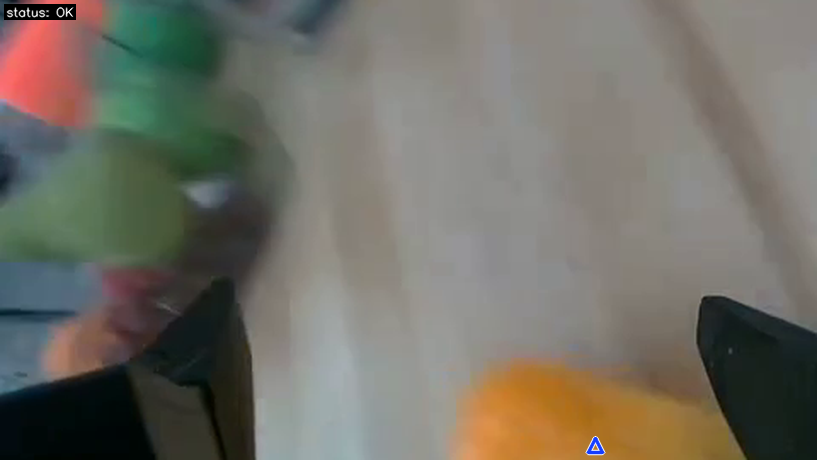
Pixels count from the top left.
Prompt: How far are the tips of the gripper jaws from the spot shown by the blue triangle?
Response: about 5.4 centimetres

